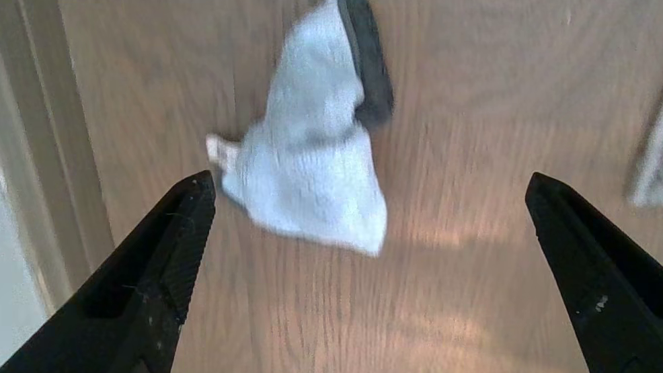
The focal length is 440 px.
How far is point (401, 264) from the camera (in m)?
0.36
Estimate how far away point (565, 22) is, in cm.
25.5
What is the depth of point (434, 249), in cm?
34.5
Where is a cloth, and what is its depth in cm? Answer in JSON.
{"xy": [311, 161], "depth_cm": 22.3}
